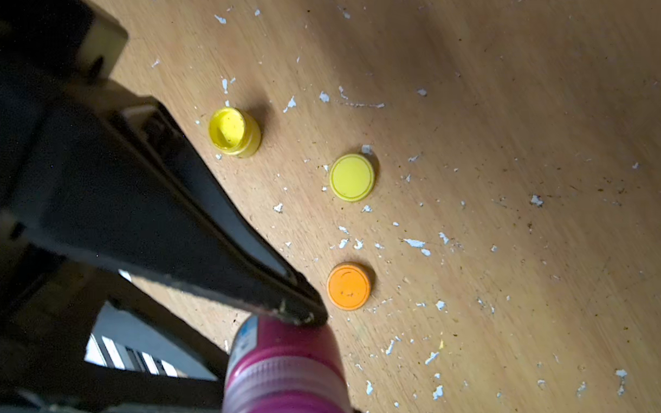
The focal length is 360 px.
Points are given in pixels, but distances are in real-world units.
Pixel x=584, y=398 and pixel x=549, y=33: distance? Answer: ~22.6cm
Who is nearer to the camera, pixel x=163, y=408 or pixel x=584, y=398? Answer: Pixel x=163, y=408
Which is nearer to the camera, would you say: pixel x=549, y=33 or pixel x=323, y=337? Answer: Pixel x=323, y=337
